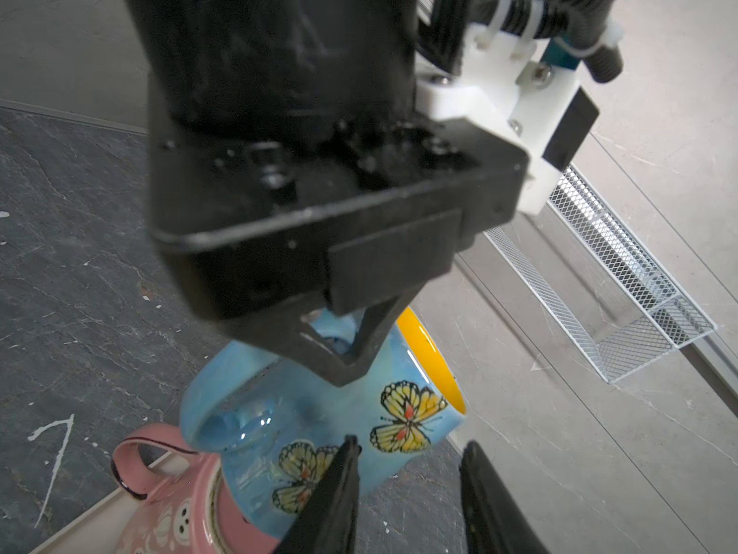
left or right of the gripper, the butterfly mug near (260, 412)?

left

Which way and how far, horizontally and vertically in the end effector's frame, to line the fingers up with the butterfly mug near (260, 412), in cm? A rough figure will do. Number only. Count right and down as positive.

-7, 2

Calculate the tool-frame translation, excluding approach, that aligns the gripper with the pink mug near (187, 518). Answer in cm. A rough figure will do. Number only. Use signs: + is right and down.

-12, 9

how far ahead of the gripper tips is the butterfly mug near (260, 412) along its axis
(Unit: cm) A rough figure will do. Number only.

3

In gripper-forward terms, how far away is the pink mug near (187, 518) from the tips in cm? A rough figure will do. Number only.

3

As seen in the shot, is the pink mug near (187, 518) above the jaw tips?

no

